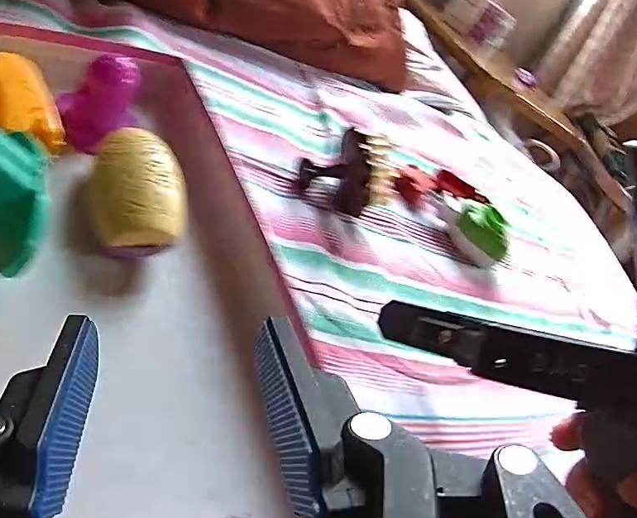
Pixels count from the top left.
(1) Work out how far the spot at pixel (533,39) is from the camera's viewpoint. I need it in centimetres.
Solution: 166.8 centimetres.
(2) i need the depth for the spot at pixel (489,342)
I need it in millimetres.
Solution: 178 millimetres.
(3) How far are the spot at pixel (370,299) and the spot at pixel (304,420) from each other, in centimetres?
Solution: 23.0 centimetres.
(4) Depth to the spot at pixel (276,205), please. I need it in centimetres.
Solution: 32.1 centimetres.
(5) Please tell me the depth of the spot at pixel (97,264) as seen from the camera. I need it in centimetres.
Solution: 20.6 centimetres.
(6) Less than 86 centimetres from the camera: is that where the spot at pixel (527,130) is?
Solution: No.
